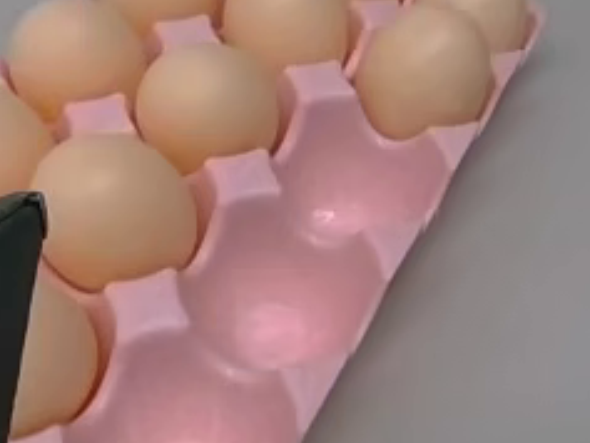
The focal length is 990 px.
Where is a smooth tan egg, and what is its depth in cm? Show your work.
Pixel: (207, 95)
Opposite edges: (137, 124), (273, 82)
Apparent size = sqrt((273 - 137)^2 + (124 - 82)^2) = 142 px
Physical size ≈ 3.9 cm
Distance = focal length * physical size / apparent size = 990 * 3.9 / 142 = 27.2 cm
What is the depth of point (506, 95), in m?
0.325
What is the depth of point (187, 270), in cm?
23.5
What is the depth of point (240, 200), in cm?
24.7
